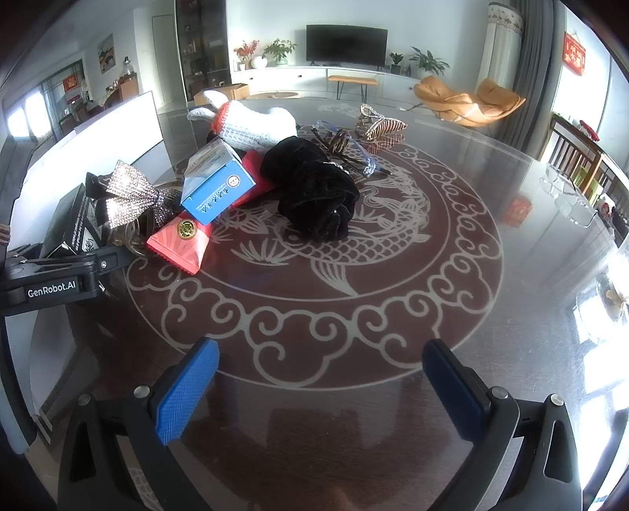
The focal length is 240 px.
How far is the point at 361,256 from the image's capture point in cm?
15.8

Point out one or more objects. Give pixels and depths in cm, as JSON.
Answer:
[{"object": "patterned table", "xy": [354, 275], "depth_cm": 14.8}, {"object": "red packet", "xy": [181, 244], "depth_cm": 14.2}, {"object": "black velvet cloth", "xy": [315, 197], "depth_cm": 14.4}]

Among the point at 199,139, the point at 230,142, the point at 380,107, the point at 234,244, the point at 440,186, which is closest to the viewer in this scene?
the point at 234,244

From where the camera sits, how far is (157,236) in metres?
0.137

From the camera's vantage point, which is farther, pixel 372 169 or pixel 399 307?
pixel 372 169

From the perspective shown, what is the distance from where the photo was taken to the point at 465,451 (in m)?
0.081

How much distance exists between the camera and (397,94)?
1.969 meters

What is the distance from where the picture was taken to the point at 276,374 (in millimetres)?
111

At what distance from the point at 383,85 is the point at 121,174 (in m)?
2.741

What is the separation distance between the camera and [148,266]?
150 mm

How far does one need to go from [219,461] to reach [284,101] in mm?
561

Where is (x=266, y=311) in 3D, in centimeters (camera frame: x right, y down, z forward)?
(-2.9, 2.3, 13.2)

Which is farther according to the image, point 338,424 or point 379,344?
point 379,344

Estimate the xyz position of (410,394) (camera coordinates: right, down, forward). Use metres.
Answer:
(0.046, 0.062, 0.104)

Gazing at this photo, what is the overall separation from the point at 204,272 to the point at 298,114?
33.5cm

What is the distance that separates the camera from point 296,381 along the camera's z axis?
0.109 metres

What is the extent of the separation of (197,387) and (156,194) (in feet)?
0.449

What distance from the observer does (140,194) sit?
123 millimetres
